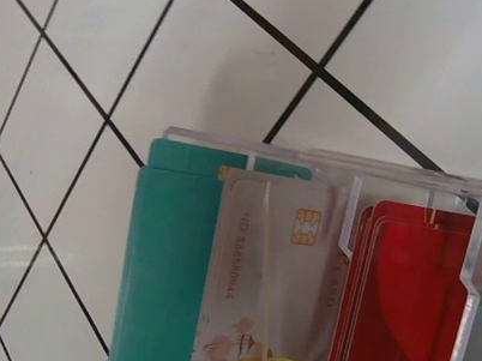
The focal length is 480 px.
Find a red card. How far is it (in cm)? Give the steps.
Location: (404, 304)
Edges: (344, 294), (461, 320)
Span in the image = sqrt((461 - 344)^2 + (320 - 294)^2) = 120 px
Real span: about 3.2 cm
Distance = focal length * real span / span in the image = 480 * 3.2 / 120 = 12.8 cm
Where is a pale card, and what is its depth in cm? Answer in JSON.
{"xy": [260, 268], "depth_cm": 14.4}
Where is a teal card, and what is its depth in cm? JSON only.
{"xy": [166, 268], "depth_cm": 15.3}
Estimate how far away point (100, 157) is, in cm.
28.3
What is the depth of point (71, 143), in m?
0.301
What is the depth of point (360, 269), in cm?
13.1
